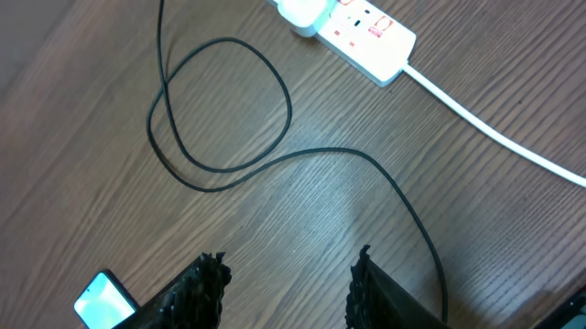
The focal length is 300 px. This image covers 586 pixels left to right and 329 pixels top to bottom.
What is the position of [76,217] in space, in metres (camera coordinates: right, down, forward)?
(-0.316, 0.081, 0.435)

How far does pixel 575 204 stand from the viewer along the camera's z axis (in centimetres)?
30.0

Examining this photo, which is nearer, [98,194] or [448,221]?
[448,221]

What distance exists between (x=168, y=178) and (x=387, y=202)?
287mm

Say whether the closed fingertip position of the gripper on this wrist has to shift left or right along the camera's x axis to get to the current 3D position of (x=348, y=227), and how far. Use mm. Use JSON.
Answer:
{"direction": "right", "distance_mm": 68}

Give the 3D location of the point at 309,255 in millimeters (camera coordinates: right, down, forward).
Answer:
(22, 111, 355)

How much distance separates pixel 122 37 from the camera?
1.442 feet

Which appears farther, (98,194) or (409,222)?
(98,194)

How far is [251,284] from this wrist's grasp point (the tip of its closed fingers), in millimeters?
301

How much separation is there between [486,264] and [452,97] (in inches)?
7.30

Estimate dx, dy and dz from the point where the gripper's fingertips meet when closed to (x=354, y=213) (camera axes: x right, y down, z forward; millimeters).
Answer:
(76, 24, 253)

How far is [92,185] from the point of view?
17.05 inches

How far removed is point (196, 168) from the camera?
396 millimetres

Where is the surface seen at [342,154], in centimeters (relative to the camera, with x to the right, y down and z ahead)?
(6.3, -1.0, 35.5)

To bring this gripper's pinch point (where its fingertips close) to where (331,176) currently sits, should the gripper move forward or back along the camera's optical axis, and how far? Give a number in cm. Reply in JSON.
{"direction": "forward", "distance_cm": 26.1}

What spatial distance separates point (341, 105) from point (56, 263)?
471 millimetres

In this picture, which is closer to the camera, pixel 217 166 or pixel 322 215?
pixel 322 215

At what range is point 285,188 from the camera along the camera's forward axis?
367 millimetres

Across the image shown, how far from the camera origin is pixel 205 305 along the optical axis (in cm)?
7.6

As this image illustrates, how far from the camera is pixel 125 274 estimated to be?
0.41m

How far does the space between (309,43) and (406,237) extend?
0.26 metres

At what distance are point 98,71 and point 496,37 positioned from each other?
533 millimetres

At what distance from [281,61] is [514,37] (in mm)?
264

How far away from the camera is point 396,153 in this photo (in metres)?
0.34

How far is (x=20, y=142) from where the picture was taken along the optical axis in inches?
18.54
